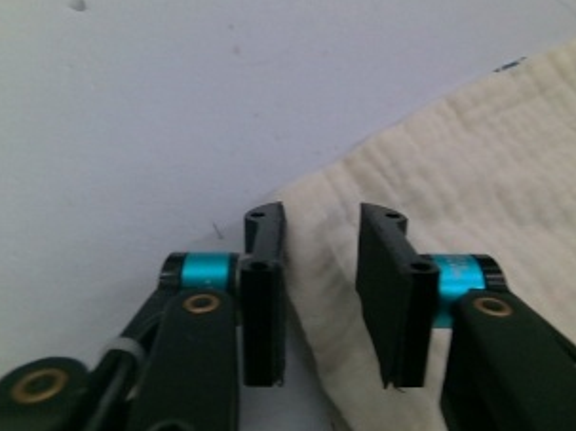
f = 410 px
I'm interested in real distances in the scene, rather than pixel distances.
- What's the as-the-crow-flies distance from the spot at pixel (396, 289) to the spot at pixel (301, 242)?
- Around 3.0 centimetres.
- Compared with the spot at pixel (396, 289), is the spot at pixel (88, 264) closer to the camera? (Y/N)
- N.
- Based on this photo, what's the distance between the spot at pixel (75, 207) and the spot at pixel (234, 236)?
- Around 4.4 centimetres.
